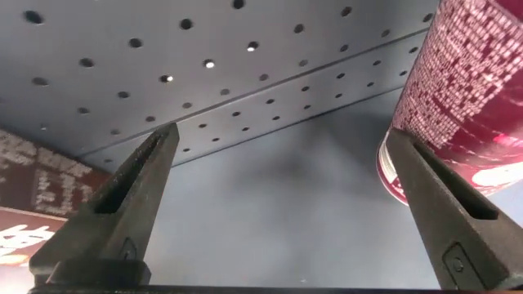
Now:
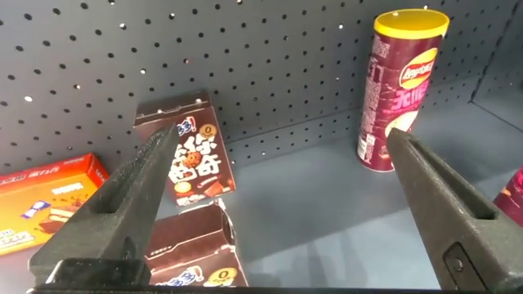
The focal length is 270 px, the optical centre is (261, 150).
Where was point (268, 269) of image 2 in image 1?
out of view
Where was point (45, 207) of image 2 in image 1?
out of view
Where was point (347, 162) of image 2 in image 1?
[365, 171]
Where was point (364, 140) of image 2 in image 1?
hidden
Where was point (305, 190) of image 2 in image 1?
[263, 248]
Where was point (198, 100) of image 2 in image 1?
out of view
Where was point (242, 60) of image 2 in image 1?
out of view
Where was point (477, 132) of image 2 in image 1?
out of view
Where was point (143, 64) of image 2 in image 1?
out of view
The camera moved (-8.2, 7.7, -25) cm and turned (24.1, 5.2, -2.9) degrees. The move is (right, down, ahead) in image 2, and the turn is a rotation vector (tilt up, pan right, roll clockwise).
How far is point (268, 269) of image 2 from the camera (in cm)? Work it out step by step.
Match in image 1: out of view, so can't triangulate
Estimated depth ≈ 30.8 cm
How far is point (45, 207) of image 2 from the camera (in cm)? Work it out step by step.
Match in image 1: out of view, so can't triangulate
Estimated depth ≈ 32.9 cm
